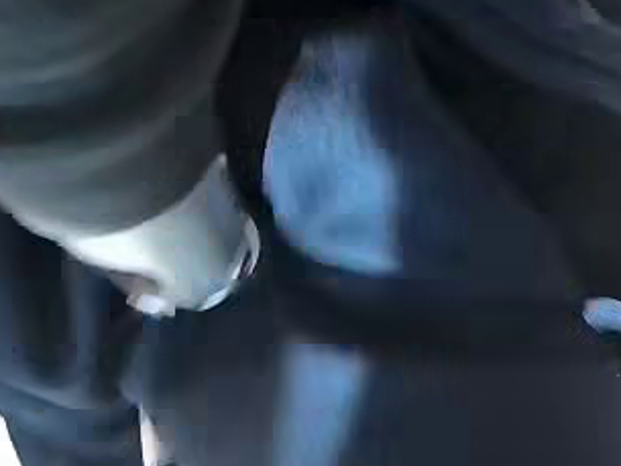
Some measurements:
**how much deeper in the frame is the spot at pixel (243, 224) than the spot at pixel (13, 39)**
The front-to-back separation from the spot at pixel (13, 39) back to the spot at pixel (243, 224) is 42mm.

**What distance separates the spot at pixel (389, 430) from the camera?**
From the lens, the spot at pixel (389, 430) is about 98mm away.

**the spot at pixel (190, 206) further than 120mm from cam
Answer yes or no.**
No.

**Would you say the spot at pixel (41, 224) sits under 100mm away from the camera? Answer yes or no.**
Yes.

**The spot at pixel (569, 399) — depth?**
The range from the camera to the spot at pixel (569, 399) is 101mm.

